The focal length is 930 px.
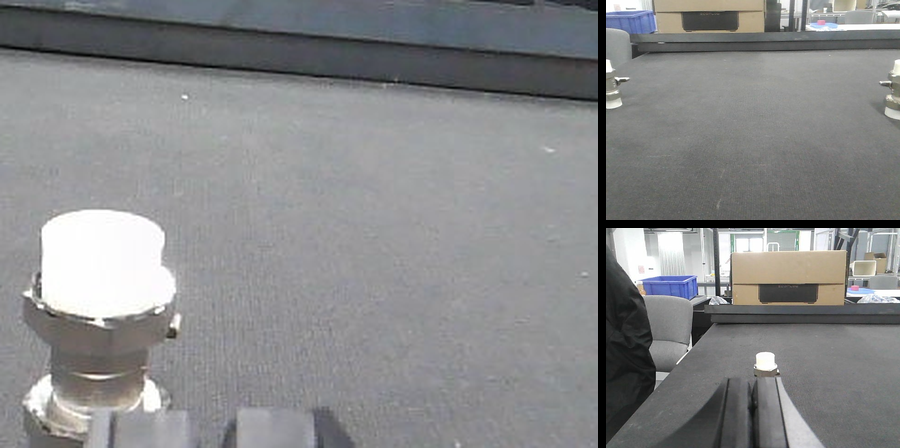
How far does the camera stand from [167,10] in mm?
884

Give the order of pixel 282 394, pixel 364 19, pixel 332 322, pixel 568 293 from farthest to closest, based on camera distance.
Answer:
pixel 364 19 → pixel 568 293 → pixel 332 322 → pixel 282 394

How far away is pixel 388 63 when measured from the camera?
3.038ft

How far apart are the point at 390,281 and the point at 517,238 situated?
121mm

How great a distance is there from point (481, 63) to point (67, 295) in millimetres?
716

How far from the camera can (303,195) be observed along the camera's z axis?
629 mm

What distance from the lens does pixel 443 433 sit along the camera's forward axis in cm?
39.7

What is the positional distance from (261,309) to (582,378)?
15.5cm

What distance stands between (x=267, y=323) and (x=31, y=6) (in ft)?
1.760

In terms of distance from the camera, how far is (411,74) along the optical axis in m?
0.933

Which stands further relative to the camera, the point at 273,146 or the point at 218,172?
the point at 273,146

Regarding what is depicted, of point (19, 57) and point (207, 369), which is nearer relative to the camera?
point (207, 369)

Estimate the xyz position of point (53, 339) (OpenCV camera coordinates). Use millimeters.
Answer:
(-78, 37, 295)

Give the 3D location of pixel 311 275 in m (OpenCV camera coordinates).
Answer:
(0.007, 0.028, 0.521)

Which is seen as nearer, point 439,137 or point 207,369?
point 207,369

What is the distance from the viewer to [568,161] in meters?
0.767

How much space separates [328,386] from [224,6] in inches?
21.70

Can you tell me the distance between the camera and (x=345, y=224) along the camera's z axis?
59.5 cm

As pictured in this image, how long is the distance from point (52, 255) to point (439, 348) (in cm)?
23.3

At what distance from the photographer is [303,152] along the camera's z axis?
0.710 meters

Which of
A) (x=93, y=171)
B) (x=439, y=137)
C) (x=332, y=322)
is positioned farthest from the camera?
(x=439, y=137)

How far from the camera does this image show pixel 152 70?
34.19 inches

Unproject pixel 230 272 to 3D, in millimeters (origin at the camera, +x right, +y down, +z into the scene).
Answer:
(-38, 27, 510)
